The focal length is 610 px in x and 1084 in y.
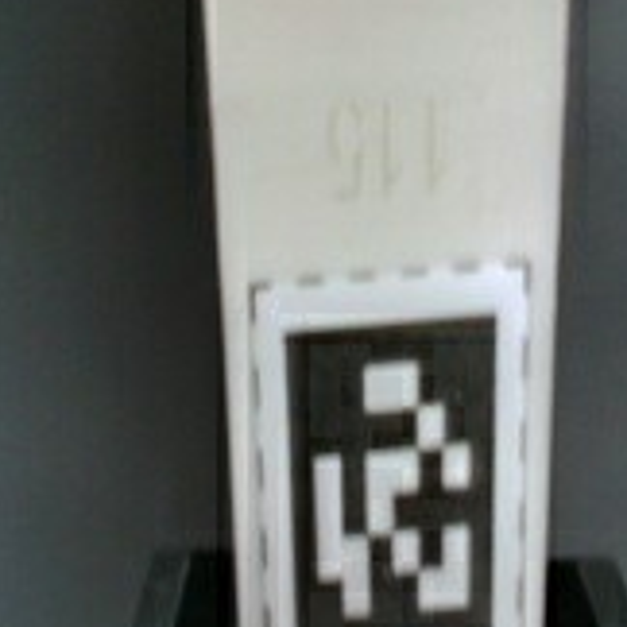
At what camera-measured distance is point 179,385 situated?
10.0 cm

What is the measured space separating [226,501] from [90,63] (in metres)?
0.04

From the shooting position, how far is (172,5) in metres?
0.09

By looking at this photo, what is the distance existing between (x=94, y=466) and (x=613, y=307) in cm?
8.3

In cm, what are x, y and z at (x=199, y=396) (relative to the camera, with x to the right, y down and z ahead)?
(-1.8, 0.8, 10.0)

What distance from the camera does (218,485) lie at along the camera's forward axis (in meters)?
0.10

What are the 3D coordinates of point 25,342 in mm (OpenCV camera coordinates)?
(-46, 3, 100)

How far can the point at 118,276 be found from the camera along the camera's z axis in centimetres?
9.7

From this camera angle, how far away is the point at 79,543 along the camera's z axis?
0.11 meters

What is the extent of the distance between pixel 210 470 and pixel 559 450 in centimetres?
5.6

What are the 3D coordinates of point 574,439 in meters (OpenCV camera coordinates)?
(0.041, 0.011, 0.096)

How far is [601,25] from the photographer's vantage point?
0.08 meters

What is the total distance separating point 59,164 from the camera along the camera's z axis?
0.09 metres

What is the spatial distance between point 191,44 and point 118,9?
0.035 feet

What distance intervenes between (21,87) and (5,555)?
45 mm

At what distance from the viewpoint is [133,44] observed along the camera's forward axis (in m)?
0.09

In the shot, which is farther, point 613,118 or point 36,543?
point 36,543

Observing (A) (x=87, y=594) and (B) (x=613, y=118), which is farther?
(A) (x=87, y=594)

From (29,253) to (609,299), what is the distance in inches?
3.50

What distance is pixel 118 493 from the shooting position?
0.10 m
